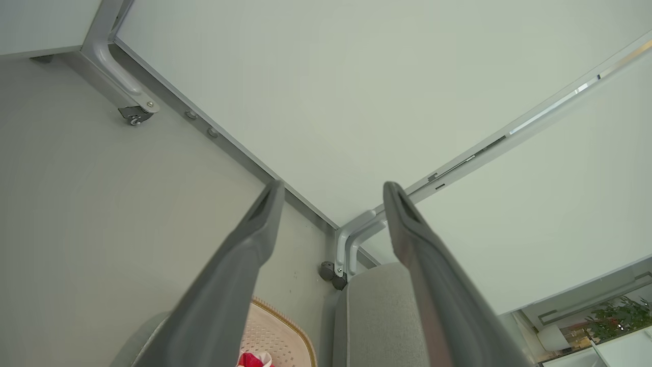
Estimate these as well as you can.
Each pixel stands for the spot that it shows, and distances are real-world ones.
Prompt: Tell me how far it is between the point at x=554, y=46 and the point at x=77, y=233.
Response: about 45.3in

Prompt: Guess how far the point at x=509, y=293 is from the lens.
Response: about 46.6in

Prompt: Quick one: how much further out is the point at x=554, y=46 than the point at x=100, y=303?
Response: about 8.5in

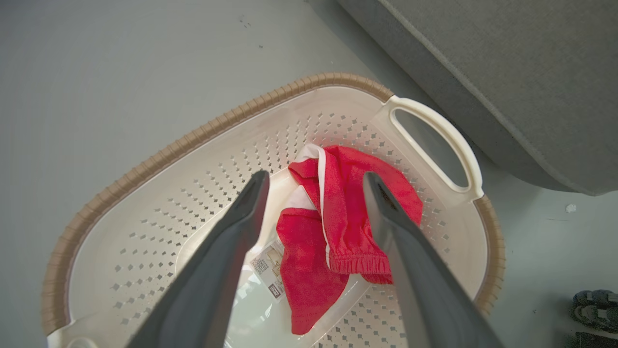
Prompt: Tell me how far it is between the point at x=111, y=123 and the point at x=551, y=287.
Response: about 28.5in

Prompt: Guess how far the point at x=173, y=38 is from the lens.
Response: about 15.7in

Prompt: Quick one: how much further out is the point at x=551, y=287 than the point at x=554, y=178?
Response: about 3.1in

